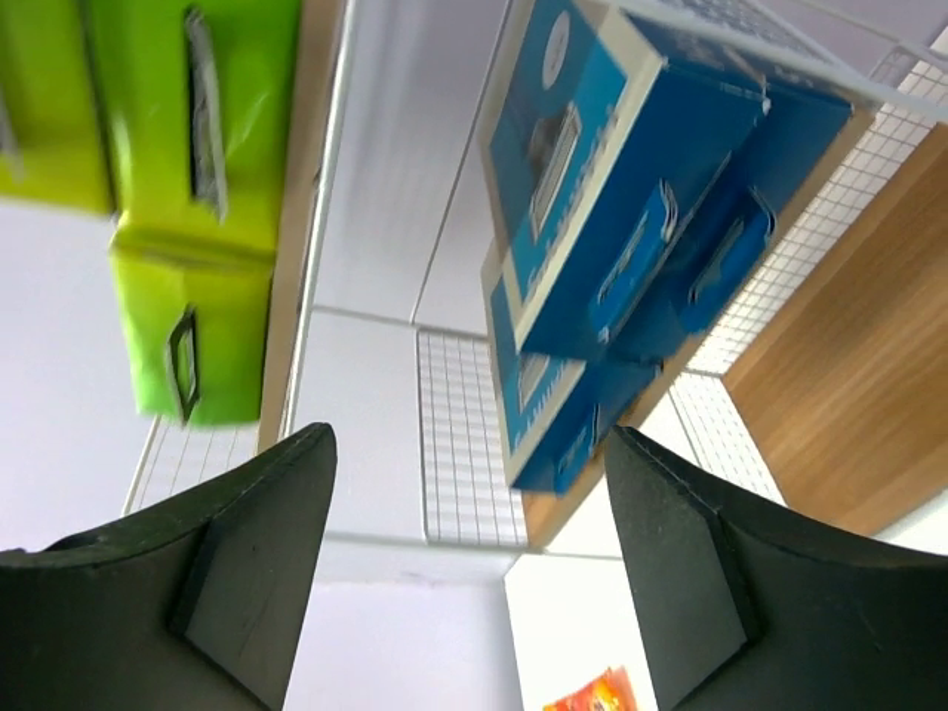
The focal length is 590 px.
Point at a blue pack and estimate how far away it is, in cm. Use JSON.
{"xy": [624, 114], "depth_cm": 16.9}
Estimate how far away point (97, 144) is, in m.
0.172
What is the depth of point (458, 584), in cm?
104.2
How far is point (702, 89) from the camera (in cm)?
15.7
